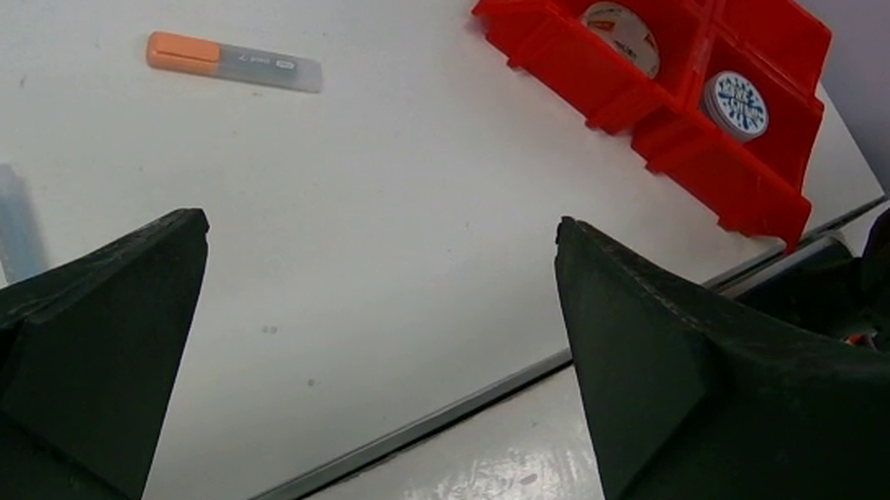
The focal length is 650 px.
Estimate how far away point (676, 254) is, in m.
0.55
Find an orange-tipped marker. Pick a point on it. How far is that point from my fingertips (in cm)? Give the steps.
Where the fingertips would meet: at (377, 228), depth ≈ 14.9 cm
Orange-tipped marker: at (171, 51), depth ≈ 41.4 cm
Ahead = object depth - fingertip depth = 41.4 - 14.9 = 26.5 cm
Right of the fingertips ≈ -14.4 cm
Down from the fingertips ≈ -8.4 cm
Total distance = √(ahead² + right² + down²) = √(26.5² + (-14.4)² + (-8.4)²) = 31.3 cm
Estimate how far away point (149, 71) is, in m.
0.42
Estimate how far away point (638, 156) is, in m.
0.57
